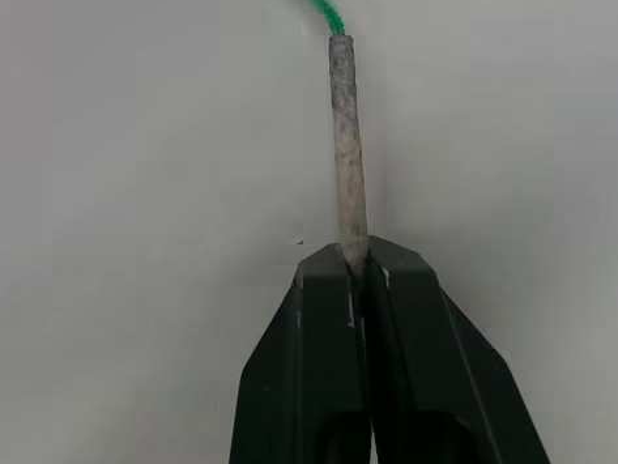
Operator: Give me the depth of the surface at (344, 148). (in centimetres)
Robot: 9.0 cm.
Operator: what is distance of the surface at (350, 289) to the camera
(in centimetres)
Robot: 7.3 cm.
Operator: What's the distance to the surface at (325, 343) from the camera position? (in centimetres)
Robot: 6.5 cm.
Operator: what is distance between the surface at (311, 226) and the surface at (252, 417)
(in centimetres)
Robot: 4.5 cm.
